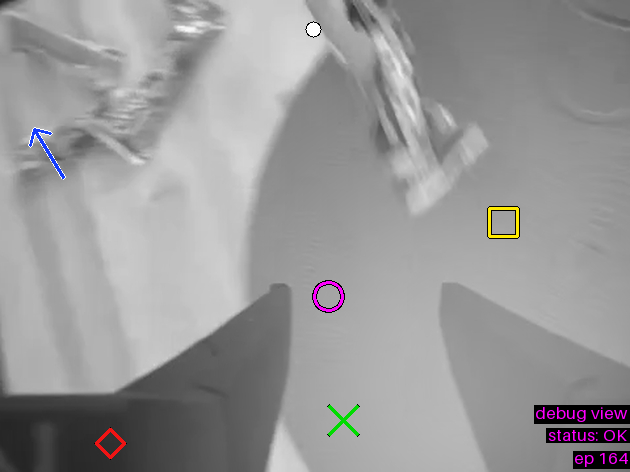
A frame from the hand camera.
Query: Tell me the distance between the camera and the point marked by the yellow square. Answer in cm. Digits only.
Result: 21.4
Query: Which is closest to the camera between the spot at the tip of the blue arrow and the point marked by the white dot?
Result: point marked by the white dot
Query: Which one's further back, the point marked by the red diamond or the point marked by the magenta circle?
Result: point marked by the magenta circle
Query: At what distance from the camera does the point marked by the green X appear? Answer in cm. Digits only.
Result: 23.9
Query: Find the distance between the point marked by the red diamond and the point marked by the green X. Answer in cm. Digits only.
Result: 22.3
